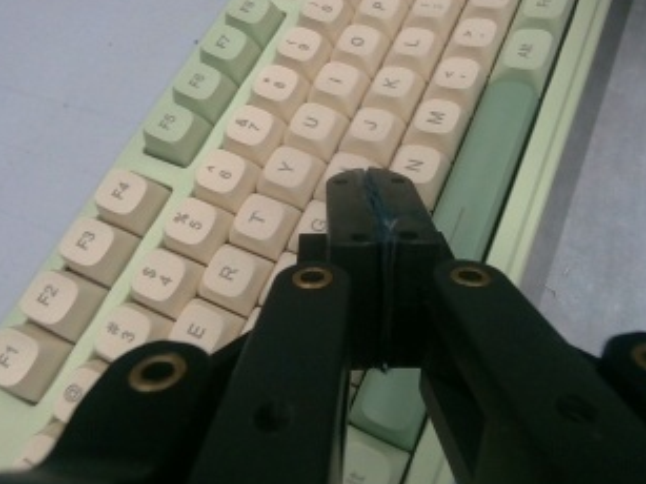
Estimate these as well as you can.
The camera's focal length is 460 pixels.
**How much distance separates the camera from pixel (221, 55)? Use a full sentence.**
The camera is separated from pixel (221, 55) by 17 cm.

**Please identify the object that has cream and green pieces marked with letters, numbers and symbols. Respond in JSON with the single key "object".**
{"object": "keyboard"}

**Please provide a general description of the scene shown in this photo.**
A black two-fingered gripper is positioned above a computer keyboard with cream and green keycaps set in a pale green case. The keyboard lies at an angle on a light grey surface, and the gripper hides some of its keys.

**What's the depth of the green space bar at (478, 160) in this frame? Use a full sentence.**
The depth of the green space bar at (478, 160) is 14 cm.

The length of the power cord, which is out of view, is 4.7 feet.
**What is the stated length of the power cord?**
The stated length of the power cord is 4.7 feet.

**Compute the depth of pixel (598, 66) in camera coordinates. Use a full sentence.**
The z-distance from the camera to pixel (598, 66) is 17 cm.

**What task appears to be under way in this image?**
Possibly pressing keyboard keys

